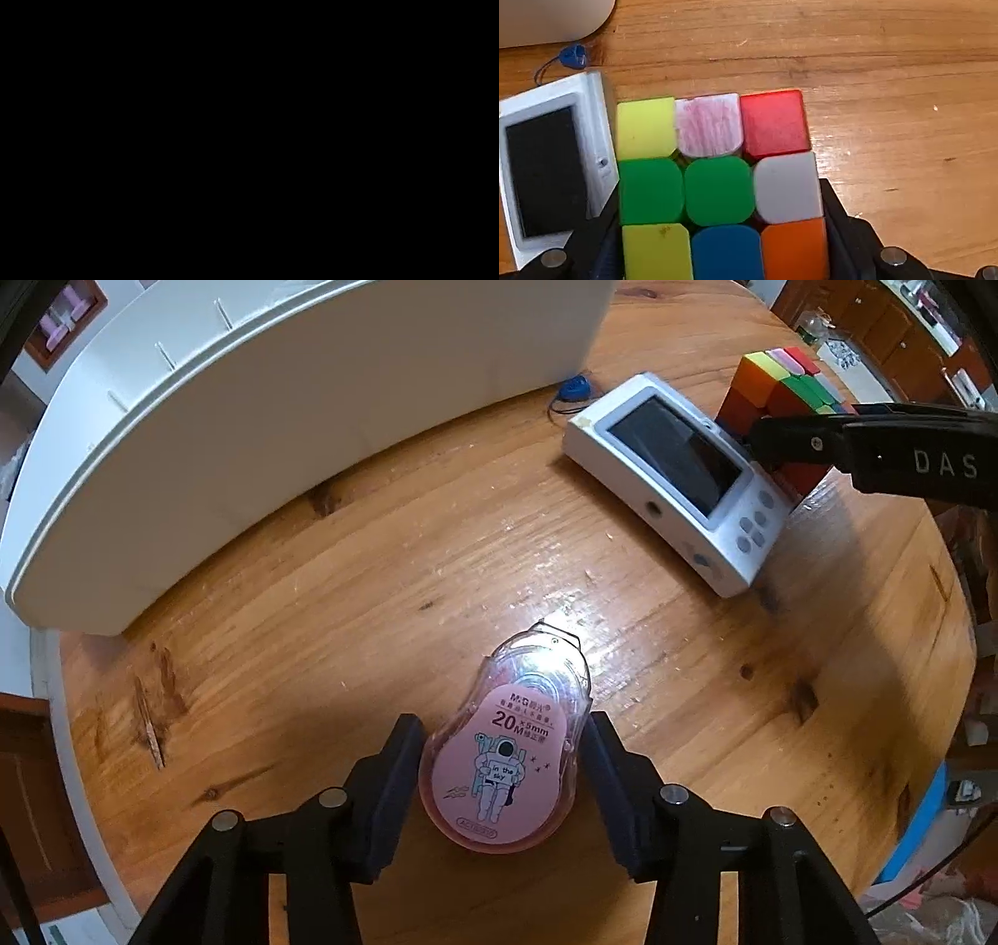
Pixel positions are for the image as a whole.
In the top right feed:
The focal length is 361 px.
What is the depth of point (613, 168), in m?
0.123
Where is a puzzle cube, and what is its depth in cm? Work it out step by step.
Pixel: (720, 186)
Edge pixels: (684, 194), (754, 187)
Size in pixels = √((754 - 684)² + (194 - 187)²) = 70 px
True size ≈ 1.8 cm
Depth = focal length × true size / size in pixels = 361 × 1.8 / 70 = 9.3 cm
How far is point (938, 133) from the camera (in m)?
0.142
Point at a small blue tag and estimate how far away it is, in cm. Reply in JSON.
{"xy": [574, 56], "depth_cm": 15.7}
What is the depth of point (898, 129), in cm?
14.5
